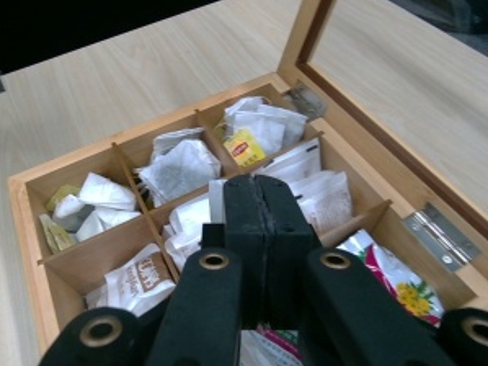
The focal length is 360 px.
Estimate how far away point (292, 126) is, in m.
0.28
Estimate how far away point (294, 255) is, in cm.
8.1
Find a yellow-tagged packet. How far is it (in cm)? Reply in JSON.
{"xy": [242, 144], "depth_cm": 27.5}
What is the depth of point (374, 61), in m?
0.42
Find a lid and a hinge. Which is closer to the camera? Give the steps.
Lid: pixel (470, 124), depth ~ 35.8 cm
Hinge: pixel (444, 241), depth ~ 20.7 cm
Comparison: 20.7 < 35.8
Closer to the camera: hinge
